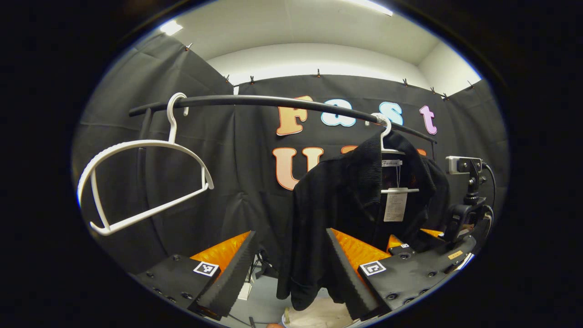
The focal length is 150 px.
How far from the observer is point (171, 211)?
0.466m

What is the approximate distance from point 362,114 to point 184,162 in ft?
2.534

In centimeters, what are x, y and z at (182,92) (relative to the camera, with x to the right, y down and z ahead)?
(-59.1, -45.2, 52.7)

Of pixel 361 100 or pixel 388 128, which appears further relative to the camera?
pixel 361 100

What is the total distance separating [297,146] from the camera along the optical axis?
981mm

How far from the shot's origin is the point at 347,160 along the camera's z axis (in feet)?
0.968

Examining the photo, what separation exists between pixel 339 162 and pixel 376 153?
3.41 inches

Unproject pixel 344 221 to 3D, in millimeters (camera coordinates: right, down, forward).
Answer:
(121, 143, 295)

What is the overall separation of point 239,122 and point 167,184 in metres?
0.812

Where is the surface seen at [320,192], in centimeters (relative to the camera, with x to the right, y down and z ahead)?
(6.3, 6.4, 30.6)

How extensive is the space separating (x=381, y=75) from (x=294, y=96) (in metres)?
0.869

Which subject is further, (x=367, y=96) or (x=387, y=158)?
(x=367, y=96)

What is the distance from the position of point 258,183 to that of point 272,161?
8.38 inches

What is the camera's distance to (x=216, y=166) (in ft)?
2.873

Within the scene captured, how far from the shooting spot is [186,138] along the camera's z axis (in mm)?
609

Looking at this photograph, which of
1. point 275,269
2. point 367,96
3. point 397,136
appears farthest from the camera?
point 275,269

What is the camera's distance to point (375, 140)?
25.5 cm

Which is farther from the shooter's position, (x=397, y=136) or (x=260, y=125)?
(x=260, y=125)

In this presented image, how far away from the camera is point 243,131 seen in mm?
1088

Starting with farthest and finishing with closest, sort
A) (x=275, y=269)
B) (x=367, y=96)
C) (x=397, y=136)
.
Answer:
(x=275, y=269) → (x=367, y=96) → (x=397, y=136)

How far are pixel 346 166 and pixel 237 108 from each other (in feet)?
3.760

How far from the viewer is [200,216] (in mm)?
659

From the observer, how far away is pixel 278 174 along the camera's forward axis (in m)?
1.018
